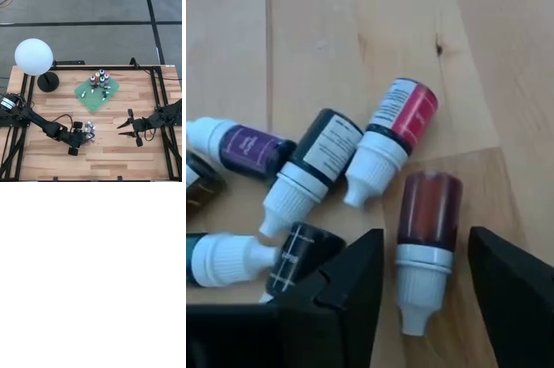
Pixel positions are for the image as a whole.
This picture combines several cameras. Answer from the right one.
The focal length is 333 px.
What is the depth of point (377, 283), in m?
0.091
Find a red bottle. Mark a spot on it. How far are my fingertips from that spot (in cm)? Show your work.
Where the fingertips would meet: at (429, 244), depth ≈ 11.0 cm
Red bottle: at (427, 230), depth ≈ 9.9 cm
Ahead = object depth − fingertip depth = 9.9 − 11.0 = -1.1 cm
Right of the fingertips ≈ -0.2 cm
Down from the fingertips ≈ -0.6 cm
Total distance = √(ahead² + right² + down²) = √((-1.1)² + (-0.2)² + (-0.6)²) = 1.3 cm
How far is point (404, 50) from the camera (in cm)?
14.2
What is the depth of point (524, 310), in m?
0.069
